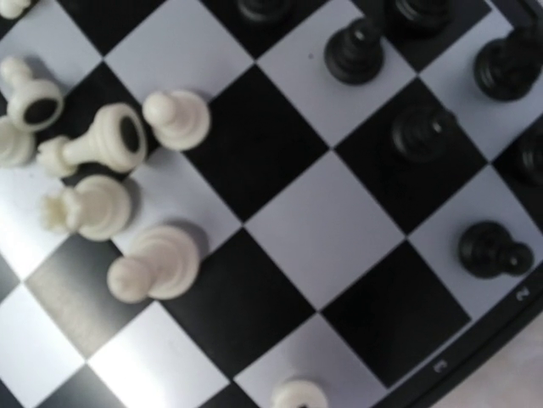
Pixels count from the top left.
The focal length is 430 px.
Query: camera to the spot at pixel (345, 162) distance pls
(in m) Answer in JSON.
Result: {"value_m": 0.115}
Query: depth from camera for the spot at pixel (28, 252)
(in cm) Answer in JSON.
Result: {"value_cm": 12.2}
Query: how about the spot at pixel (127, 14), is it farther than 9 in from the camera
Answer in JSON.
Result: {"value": false}
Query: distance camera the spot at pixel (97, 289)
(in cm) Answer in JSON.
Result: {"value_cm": 12.1}
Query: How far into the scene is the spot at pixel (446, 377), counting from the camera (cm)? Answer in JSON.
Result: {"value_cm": 11.6}
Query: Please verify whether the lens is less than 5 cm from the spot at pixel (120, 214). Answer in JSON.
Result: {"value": false}
